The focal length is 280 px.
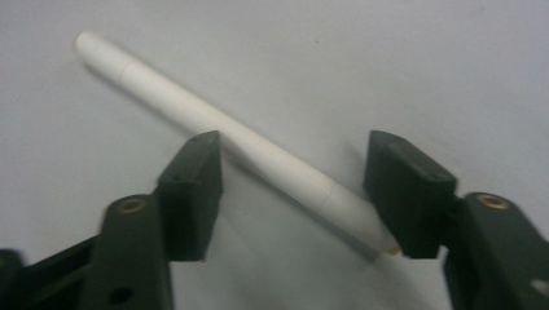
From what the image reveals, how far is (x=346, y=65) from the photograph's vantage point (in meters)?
0.123

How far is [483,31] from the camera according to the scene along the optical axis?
0.427 feet

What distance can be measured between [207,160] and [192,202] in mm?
14

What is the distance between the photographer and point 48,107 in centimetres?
11.5

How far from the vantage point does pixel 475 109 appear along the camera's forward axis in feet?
0.386

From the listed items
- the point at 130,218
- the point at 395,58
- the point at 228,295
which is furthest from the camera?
the point at 395,58

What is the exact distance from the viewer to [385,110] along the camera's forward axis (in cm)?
11.7

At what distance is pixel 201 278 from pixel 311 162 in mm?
58

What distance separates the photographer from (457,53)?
12.6 cm

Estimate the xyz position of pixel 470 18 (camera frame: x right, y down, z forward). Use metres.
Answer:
(0.094, -0.065, 0.132)

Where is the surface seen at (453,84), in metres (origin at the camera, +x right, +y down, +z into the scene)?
(0.078, -0.031, 0.121)

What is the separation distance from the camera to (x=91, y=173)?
0.350 feet

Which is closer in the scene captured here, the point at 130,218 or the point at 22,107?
the point at 130,218

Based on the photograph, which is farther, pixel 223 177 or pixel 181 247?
pixel 223 177

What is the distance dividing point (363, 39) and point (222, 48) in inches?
2.51

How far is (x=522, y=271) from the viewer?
4.9 centimetres

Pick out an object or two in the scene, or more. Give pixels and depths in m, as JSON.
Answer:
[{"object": "white pen", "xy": [227, 138], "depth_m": 0.099}]

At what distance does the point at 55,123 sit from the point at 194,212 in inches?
3.42
